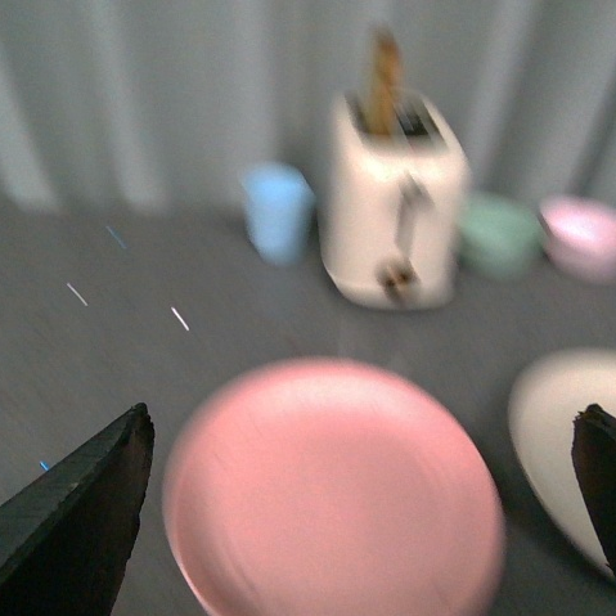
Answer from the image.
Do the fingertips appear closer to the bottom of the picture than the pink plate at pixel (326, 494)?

no

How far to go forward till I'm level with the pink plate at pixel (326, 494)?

approximately 0.180 metres

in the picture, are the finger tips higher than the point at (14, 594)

yes

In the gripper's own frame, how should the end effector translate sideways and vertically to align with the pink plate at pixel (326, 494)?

0.001 metres left, 0.228 metres down

